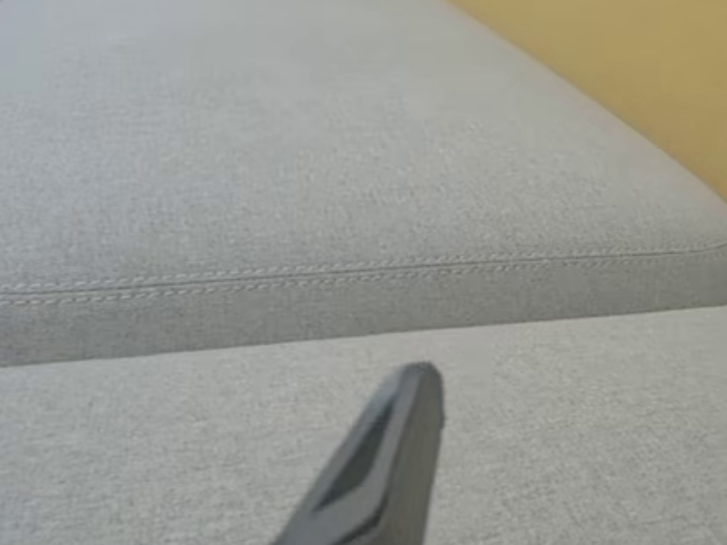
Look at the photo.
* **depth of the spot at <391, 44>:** 834 millimetres
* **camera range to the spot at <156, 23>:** 833 millimetres
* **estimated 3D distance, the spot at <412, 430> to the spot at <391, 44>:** 775 millimetres
